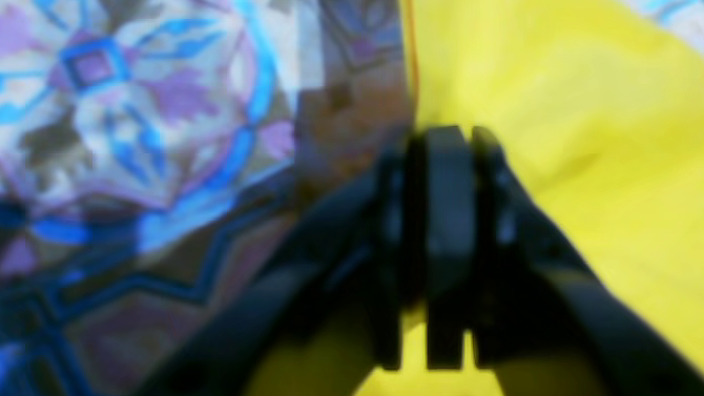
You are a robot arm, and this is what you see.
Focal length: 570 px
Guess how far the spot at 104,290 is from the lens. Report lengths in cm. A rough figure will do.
Somewhere near 16 cm.
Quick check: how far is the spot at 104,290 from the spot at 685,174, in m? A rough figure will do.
I get 0.19 m.
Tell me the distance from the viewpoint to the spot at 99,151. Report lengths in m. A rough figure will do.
Roughly 0.16 m from the viewpoint.
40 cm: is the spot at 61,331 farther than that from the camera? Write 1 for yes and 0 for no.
0
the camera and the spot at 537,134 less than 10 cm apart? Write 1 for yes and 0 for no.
0
